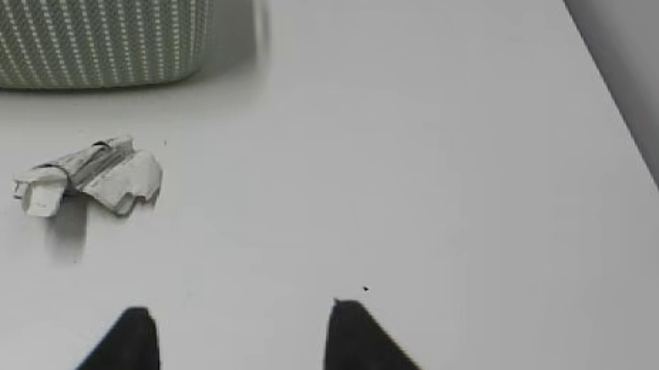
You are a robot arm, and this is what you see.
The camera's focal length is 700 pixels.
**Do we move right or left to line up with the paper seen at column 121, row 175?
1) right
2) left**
2

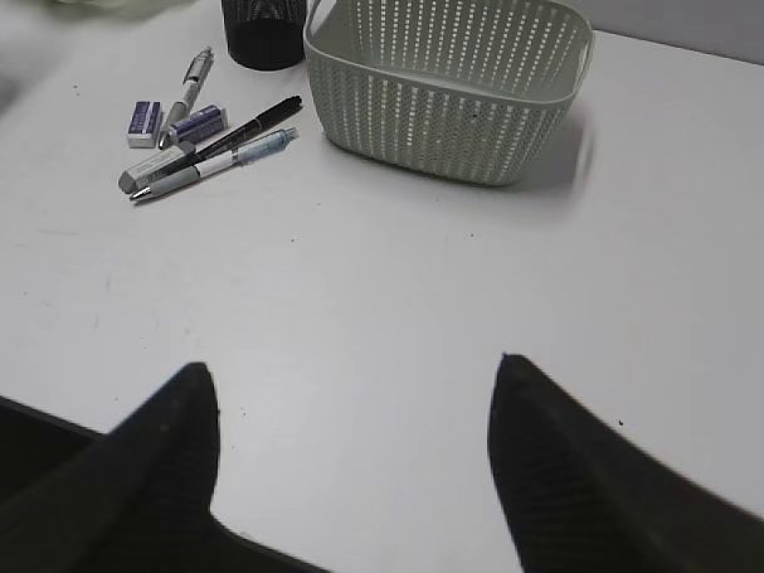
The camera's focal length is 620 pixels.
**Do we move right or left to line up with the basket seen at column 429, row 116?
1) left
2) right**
2

